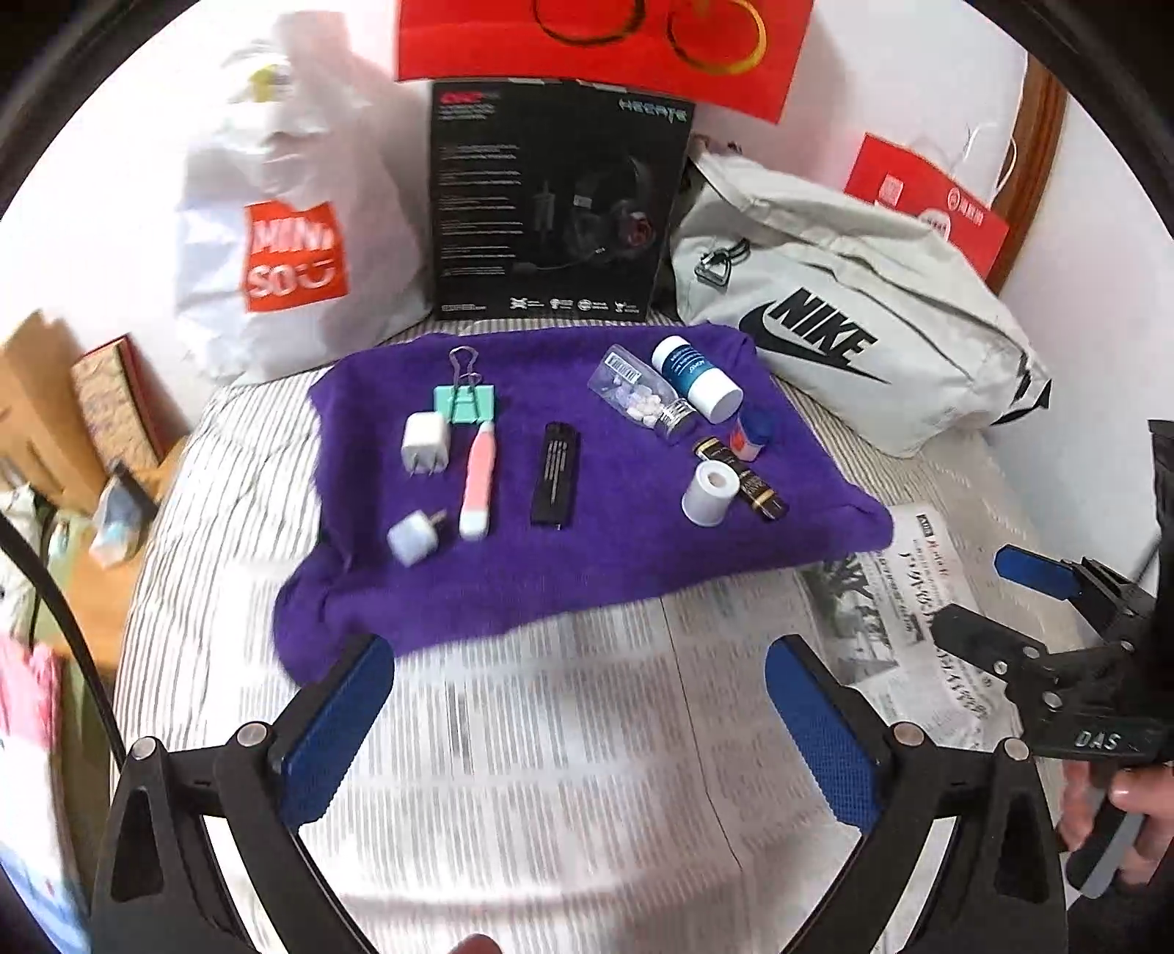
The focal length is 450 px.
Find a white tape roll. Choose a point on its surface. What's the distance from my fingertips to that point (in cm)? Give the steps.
Where the fingertips would meet: pixel (579, 626), depth ≈ 13.1 cm
White tape roll: pixel (709, 492), depth ≈ 25.5 cm
Forward = object depth − fingertip depth = 25.5 − 13.1 = 12.4 cm
Right of the fingertips ≈ 7.6 cm
Down from the fingertips ≈ -4.5 cm
Total distance = √(forward² + right² + down²) = √(12.4² + 7.6² + (-4.5)²) = 15.2 cm
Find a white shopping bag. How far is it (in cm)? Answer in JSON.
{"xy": [286, 242], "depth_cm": 21.7}
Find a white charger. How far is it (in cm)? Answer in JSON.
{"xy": [425, 444], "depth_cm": 25.9}
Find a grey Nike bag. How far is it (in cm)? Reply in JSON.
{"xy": [844, 323], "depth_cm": 30.8}
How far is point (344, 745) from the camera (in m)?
0.08
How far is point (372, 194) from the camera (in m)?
0.23
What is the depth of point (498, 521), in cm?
26.1
